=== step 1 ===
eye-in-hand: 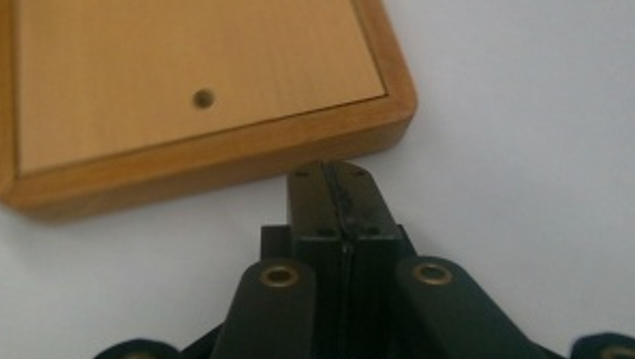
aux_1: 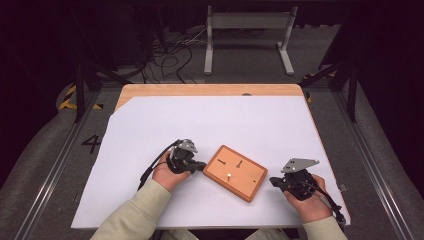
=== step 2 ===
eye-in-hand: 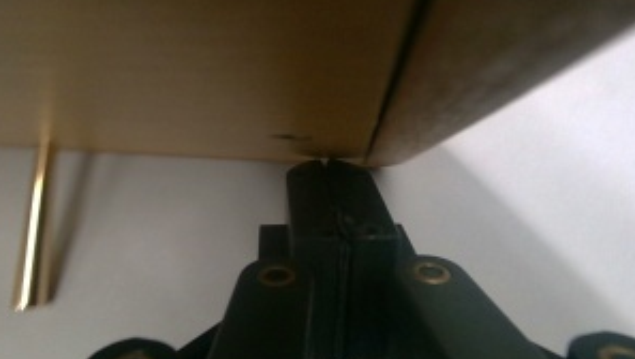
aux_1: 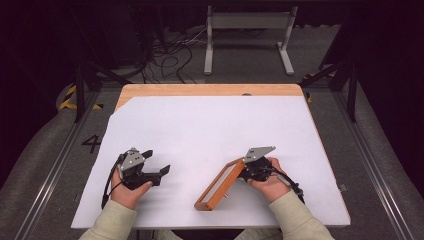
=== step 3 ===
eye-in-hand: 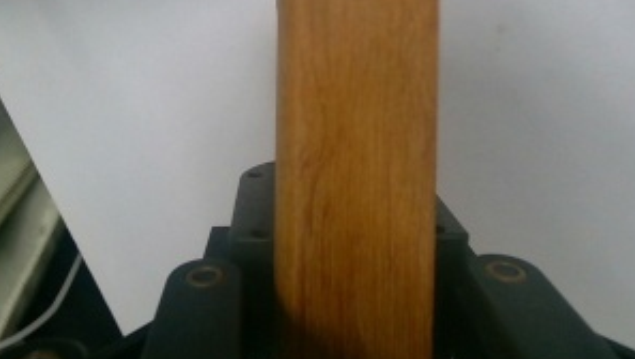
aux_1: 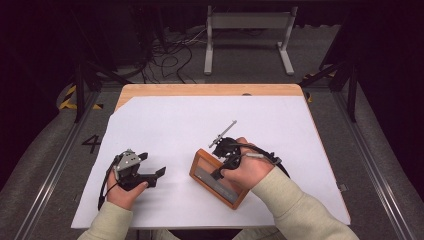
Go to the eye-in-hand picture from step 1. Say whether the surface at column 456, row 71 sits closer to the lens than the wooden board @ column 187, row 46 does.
No.

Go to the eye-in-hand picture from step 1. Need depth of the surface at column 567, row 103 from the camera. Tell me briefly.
That's 16.3 centimetres.

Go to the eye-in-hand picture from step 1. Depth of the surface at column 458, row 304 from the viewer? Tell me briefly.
6.4 centimetres.

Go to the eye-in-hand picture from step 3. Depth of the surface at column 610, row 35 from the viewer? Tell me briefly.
About 18.1 centimetres.

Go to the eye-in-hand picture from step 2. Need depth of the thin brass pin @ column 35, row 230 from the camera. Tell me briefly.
About 12.2 centimetres.

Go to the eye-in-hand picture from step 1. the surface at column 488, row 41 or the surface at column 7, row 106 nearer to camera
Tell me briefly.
Should be the surface at column 7, row 106.

